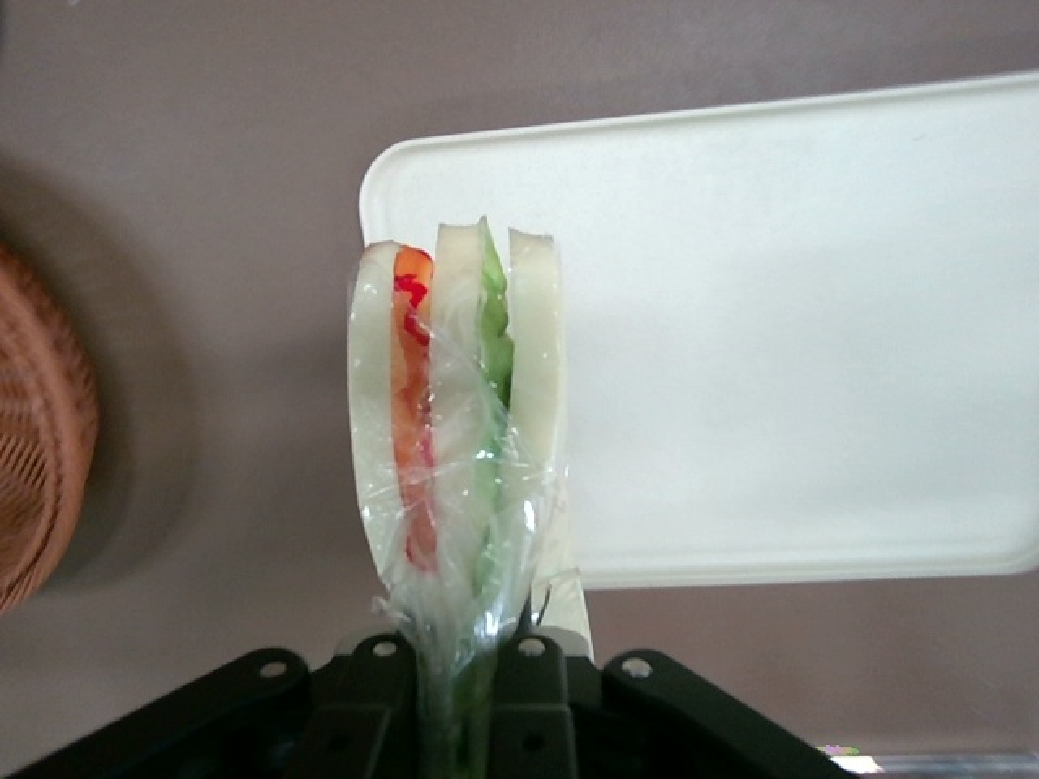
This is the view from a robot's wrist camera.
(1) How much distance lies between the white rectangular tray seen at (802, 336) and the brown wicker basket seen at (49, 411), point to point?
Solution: 40.0 cm
